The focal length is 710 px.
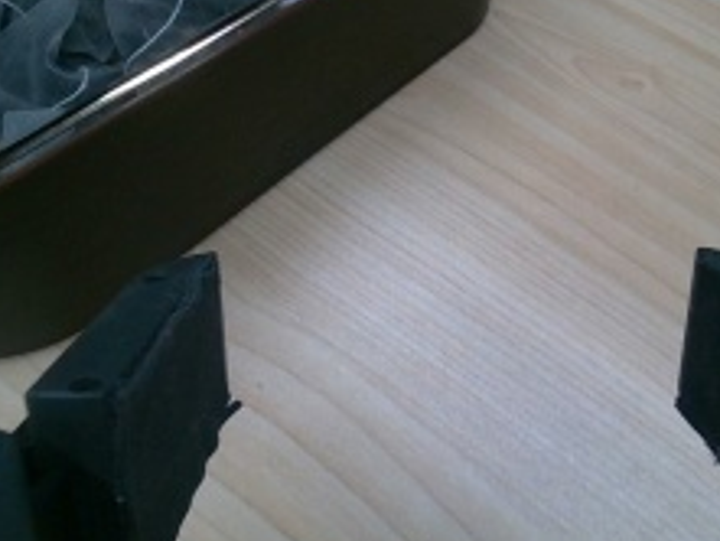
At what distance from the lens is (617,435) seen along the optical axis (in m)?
0.189

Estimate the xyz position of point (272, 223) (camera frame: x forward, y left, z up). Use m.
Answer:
(0.220, 0.027, 0.015)

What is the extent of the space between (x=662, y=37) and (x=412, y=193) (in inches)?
5.34

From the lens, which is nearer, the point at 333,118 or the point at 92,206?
the point at 92,206

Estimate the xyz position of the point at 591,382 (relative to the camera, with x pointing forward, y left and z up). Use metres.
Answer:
(0.196, -0.065, -0.031)

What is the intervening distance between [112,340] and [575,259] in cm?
17.0

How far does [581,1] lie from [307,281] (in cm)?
17.6

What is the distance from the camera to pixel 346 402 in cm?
19.0

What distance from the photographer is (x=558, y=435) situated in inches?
7.39

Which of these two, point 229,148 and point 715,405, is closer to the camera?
point 715,405

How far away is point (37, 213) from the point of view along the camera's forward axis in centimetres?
15.7

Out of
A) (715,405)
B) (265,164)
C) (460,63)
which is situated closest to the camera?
(715,405)

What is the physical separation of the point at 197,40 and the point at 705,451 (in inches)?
6.63

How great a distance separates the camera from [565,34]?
0.275 m

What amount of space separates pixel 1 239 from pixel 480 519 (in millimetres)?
129

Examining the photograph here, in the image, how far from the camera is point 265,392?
19.1 centimetres

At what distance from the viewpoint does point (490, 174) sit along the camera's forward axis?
0.235 meters

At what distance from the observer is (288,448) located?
0.183 m

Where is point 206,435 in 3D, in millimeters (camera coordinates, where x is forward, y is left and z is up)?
(92, 19, -21)

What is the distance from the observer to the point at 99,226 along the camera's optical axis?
0.175m

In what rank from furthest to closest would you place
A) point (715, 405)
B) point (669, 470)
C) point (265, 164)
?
1. point (265, 164)
2. point (669, 470)
3. point (715, 405)

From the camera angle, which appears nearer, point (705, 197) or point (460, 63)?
point (705, 197)

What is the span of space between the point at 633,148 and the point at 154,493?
0.711ft
